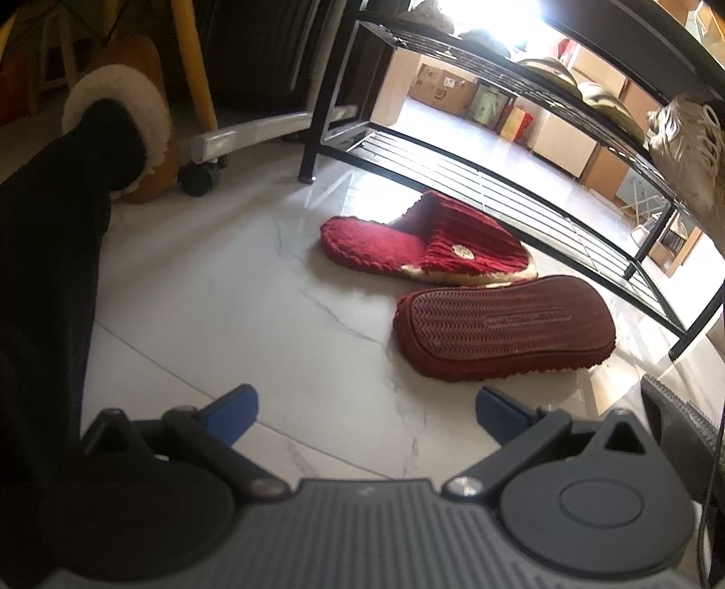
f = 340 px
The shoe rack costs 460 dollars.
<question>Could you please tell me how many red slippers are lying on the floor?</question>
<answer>Two</answer>
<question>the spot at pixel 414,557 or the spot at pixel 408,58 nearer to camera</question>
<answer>The spot at pixel 414,557.</answer>
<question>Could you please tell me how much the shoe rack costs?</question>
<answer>460 dollars</answer>
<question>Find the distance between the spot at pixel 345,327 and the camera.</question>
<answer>Around 270 millimeters.</answer>
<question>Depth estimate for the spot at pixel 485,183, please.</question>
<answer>Around 725 millimeters.</answer>
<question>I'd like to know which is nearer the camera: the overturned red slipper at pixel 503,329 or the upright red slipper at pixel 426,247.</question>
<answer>The overturned red slipper.</answer>
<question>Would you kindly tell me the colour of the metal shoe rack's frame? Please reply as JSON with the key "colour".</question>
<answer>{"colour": "black"}</answer>
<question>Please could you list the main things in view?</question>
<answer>Slippers, shoe rack, shoes, cardboard box, tiled floor, gripper</answer>
